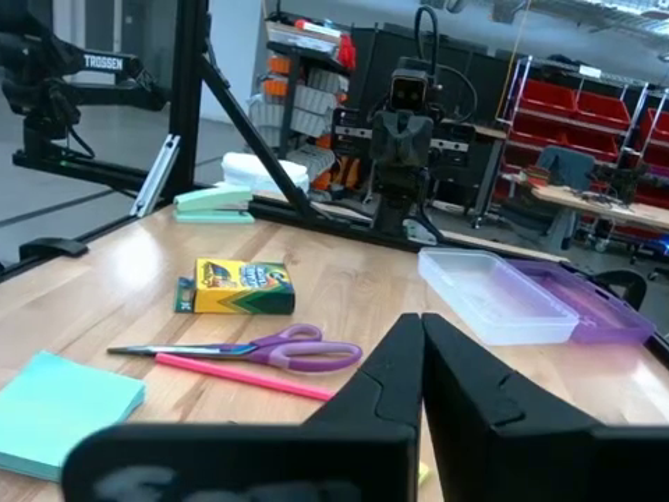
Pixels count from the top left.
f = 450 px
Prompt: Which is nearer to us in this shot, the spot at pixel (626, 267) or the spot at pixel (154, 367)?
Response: The spot at pixel (154, 367).

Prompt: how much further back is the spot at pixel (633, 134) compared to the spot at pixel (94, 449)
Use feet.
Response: About 13.3 feet.

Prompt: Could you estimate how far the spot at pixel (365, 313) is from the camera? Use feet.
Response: About 1.7 feet.

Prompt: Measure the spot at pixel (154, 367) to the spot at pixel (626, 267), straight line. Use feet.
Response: About 14.7 feet.

